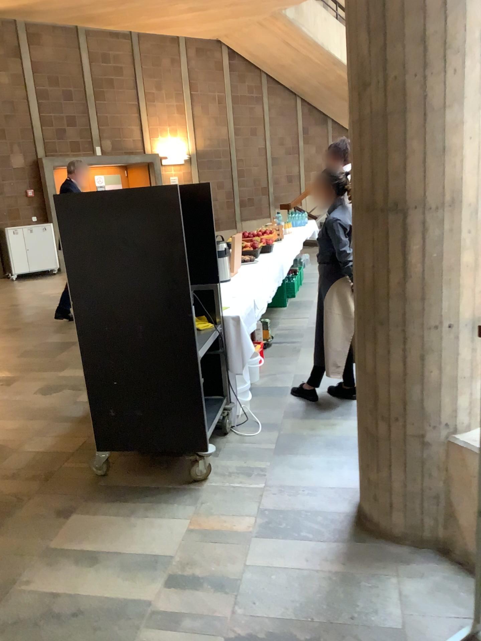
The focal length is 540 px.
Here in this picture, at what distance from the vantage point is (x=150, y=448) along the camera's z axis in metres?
2.85

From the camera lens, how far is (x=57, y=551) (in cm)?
236

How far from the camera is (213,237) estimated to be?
3043mm

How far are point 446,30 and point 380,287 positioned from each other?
869mm

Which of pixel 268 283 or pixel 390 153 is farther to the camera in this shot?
pixel 268 283

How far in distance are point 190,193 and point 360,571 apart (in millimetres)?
1807

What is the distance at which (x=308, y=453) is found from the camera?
302 cm

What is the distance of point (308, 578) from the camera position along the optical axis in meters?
2.08

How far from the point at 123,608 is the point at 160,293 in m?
1.35

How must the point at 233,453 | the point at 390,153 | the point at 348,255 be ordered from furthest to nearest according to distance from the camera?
1. the point at 348,255
2. the point at 233,453
3. the point at 390,153

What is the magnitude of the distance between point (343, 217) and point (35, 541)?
2375 millimetres

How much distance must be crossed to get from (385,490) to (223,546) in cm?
73

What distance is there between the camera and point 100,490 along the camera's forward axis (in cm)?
281

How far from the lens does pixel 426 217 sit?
6.08 ft

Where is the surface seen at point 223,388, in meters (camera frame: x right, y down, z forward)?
(-0.12, 0.43, 3.34)

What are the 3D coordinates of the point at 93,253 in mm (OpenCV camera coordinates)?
(-723, -319, 2600)

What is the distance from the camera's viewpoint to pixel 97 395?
282 cm

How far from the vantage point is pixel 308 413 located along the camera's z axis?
353 cm

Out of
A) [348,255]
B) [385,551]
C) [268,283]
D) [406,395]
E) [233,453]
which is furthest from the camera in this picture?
[268,283]

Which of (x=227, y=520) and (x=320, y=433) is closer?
(x=227, y=520)

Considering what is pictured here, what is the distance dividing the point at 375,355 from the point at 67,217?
5.15ft

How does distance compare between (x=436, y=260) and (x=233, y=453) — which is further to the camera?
(x=233, y=453)

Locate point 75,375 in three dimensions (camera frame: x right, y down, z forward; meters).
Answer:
(-1.43, 0.49, 4.61)
